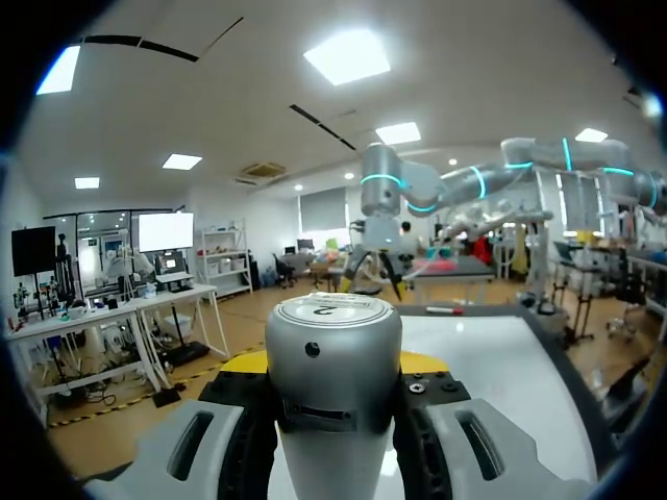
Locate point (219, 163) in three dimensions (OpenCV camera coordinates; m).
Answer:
(-2.142, -1.701, 3.287)

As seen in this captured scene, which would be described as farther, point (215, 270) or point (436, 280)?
point (215, 270)

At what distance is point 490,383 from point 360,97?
269.4 centimetres

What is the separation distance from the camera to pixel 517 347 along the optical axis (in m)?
0.386

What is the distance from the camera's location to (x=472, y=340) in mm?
492

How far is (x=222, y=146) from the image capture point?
2721 millimetres

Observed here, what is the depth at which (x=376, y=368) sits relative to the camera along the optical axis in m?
0.068

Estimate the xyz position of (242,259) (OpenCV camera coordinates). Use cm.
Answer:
(-226.2, 5.3, 484.4)

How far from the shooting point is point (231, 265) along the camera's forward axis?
4.564 meters

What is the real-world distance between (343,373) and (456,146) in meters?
4.294

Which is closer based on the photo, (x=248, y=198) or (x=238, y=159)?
(x=238, y=159)

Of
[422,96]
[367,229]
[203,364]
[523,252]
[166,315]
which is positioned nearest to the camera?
[367,229]

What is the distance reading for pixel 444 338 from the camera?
21.25 inches

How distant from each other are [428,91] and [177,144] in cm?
333.6

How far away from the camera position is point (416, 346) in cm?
52.7

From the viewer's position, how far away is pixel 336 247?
261.9 cm

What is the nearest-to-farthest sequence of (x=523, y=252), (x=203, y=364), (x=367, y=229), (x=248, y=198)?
1. (x=367, y=229)
2. (x=203, y=364)
3. (x=523, y=252)
4. (x=248, y=198)

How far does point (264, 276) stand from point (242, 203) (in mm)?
1973

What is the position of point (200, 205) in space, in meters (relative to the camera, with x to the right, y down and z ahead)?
(-3.114, -1.173, 4.187)

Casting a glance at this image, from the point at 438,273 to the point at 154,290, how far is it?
2321mm

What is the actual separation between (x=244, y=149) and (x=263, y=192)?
2.250 metres

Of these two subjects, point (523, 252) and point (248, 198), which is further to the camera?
point (248, 198)

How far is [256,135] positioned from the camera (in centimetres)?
266.9
